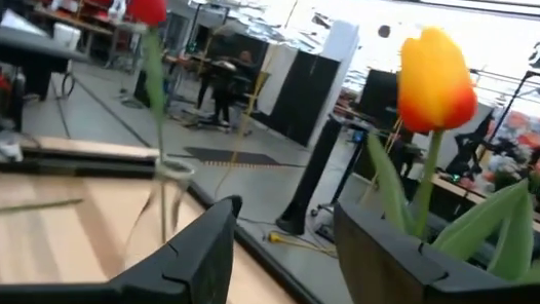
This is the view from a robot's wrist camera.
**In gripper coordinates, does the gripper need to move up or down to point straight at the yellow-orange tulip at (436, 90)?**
Up.

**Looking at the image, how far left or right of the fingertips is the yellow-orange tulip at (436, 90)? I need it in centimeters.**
Right 6.8 centimeters.

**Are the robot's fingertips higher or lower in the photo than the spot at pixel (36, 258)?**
Higher.

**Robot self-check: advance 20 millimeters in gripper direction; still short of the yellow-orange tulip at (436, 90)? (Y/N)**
Y.

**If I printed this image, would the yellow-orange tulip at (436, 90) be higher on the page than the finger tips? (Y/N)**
Y.

